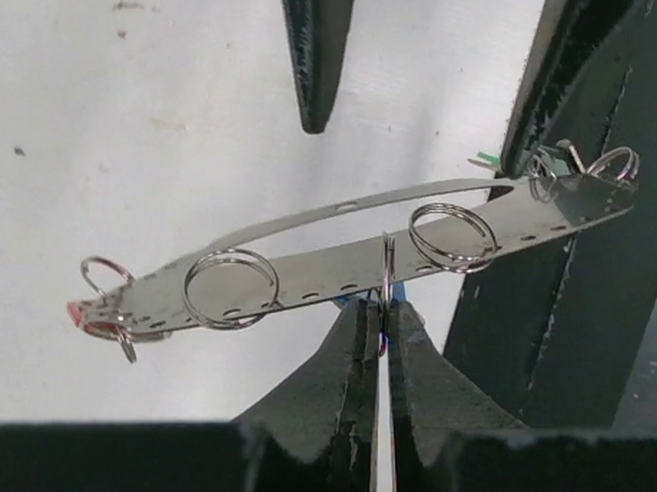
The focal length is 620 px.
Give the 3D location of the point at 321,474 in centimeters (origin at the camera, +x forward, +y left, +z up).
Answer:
(4.5, 0.0, -1.6)

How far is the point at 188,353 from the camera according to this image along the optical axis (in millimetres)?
400

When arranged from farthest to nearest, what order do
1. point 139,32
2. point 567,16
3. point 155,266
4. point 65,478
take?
1. point 155,266
2. point 139,32
3. point 567,16
4. point 65,478

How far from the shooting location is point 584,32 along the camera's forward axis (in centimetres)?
11.3

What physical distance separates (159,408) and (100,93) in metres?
0.196

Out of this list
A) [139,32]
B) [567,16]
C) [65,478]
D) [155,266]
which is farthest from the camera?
[155,266]

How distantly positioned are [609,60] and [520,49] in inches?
2.18

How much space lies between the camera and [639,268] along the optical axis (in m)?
0.380

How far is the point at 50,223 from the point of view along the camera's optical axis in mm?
386

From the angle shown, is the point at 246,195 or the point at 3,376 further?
the point at 3,376

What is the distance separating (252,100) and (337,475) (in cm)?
33.8

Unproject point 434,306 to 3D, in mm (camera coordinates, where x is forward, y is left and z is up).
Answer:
(389, -67, -38)

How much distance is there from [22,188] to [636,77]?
0.372m

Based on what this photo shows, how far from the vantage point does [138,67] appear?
1.199 ft

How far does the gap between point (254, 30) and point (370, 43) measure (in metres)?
0.067

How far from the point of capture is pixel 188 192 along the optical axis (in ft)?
1.245

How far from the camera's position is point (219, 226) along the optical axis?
1.256ft

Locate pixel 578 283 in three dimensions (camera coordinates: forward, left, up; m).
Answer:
(0.383, -0.160, -0.024)

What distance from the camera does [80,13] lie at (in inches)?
14.17

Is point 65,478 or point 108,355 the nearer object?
point 65,478

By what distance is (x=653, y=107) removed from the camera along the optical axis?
36.0 cm

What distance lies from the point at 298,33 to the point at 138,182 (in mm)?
266

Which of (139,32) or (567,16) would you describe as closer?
(567,16)
